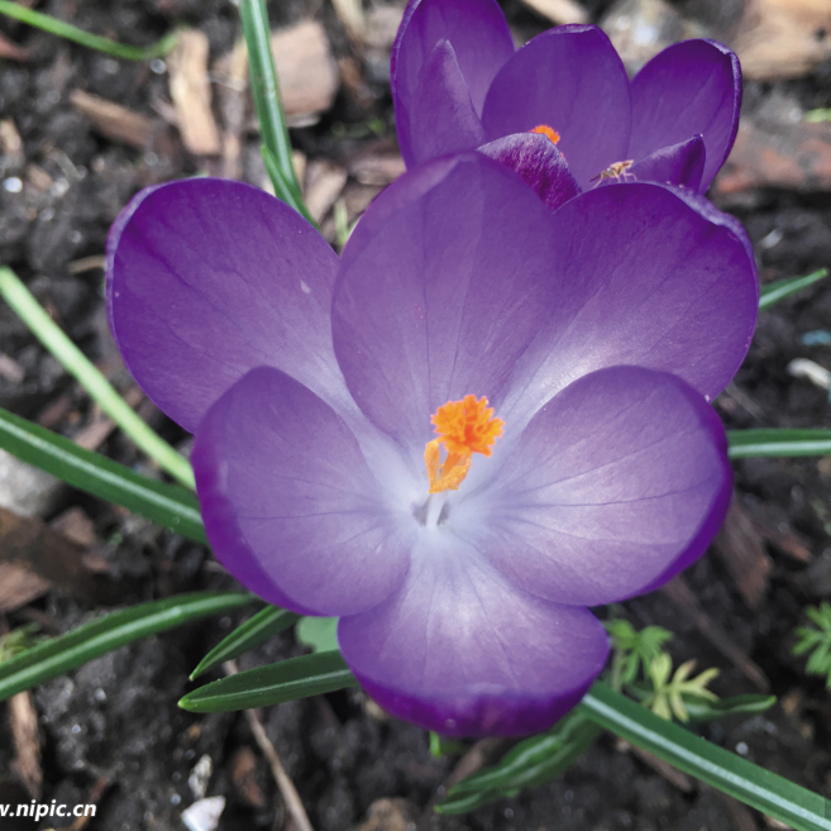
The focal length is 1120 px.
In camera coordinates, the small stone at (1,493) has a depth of 156 millimeters.
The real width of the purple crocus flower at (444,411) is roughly 66 millimeters.
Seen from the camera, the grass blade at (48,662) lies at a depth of 121 millimeters.
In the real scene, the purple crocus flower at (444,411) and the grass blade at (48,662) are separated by 51 millimeters, point to point.
